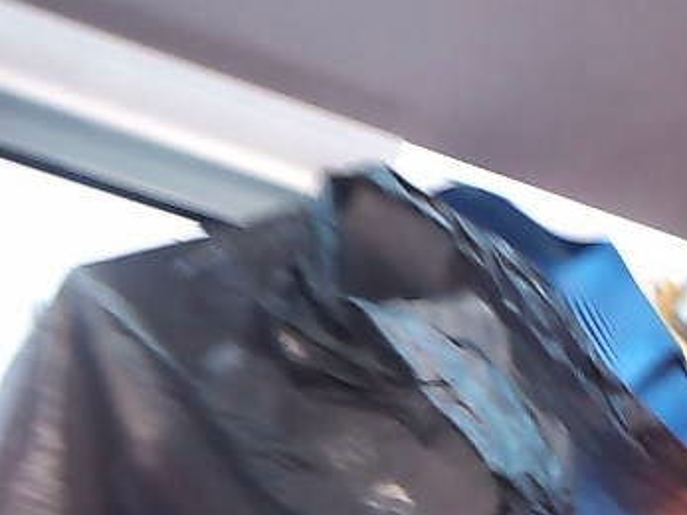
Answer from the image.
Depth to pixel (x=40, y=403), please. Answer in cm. 39.3 centimeters
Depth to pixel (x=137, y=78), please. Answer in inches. 28.2 inches
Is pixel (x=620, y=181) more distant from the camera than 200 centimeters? nope
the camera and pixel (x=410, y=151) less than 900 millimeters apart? yep
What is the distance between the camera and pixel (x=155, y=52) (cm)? 72.1 centimeters
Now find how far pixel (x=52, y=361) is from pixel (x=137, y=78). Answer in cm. 37.2 centimeters
